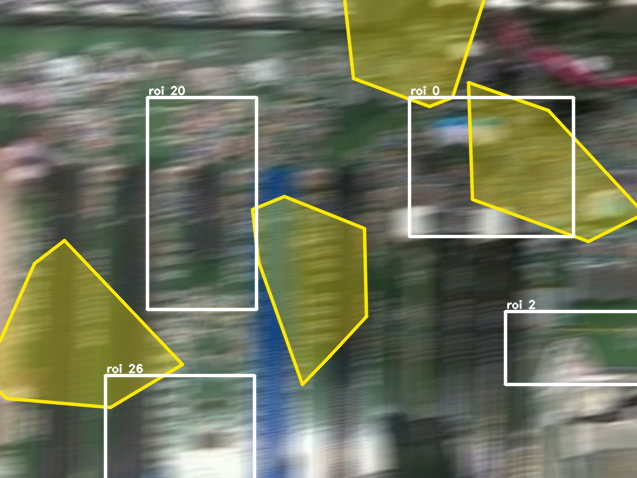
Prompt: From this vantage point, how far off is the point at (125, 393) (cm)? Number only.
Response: 20.3

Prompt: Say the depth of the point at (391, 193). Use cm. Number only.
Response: 19.7

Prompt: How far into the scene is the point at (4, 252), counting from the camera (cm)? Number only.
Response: 19.9

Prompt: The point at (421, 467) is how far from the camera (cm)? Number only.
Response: 12.6

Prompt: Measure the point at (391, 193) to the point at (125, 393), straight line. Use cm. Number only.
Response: 10.0

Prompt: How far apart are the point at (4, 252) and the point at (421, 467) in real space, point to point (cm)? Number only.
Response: 13.9

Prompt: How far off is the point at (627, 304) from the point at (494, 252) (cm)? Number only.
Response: 4.6

